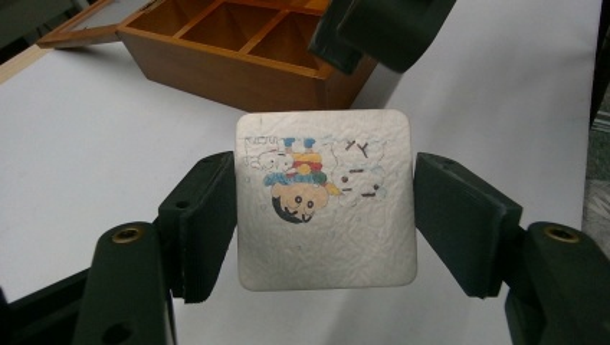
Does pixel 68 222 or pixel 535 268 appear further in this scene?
pixel 68 222

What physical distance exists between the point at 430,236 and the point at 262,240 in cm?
4.7

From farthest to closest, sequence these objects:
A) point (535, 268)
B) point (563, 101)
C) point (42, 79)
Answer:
point (42, 79) > point (563, 101) > point (535, 268)

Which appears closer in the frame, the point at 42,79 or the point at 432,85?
the point at 432,85

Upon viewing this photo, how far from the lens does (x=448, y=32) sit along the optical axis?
0.276m

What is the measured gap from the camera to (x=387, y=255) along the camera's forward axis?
90 mm

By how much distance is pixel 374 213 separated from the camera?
0.090 m

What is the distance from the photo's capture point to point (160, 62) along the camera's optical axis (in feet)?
0.842

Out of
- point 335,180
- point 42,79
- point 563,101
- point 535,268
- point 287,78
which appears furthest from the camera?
point 42,79

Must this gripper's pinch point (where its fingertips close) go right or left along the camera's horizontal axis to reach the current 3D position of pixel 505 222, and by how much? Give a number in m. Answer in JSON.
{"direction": "right", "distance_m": 0.033}

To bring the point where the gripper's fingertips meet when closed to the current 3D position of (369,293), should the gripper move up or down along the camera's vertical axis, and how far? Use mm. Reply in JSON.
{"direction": "down", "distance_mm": 54}

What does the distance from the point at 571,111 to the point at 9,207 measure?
0.399 meters

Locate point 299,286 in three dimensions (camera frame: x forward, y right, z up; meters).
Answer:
(0.090, -0.002, -0.033)

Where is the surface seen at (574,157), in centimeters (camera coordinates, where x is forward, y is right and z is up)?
(19.0, 16.5, 0.9)

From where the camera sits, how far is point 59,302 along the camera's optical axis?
6.1cm

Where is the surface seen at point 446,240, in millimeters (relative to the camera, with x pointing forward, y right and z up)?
(82, 37, -18)

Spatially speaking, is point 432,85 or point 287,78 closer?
point 287,78

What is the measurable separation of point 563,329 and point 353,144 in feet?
0.198

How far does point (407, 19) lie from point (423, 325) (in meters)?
0.134

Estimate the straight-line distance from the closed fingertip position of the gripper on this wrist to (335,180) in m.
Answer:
0.024

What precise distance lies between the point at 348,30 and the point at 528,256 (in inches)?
2.85

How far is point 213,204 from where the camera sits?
76 millimetres

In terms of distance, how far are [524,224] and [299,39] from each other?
19.7cm

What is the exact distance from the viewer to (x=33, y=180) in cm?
23.5

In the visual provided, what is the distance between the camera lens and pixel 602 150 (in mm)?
1003

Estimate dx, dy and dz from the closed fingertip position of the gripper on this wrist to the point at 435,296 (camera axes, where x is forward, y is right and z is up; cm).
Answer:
(4.1, 5.5, -5.4)

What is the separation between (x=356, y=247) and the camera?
89mm
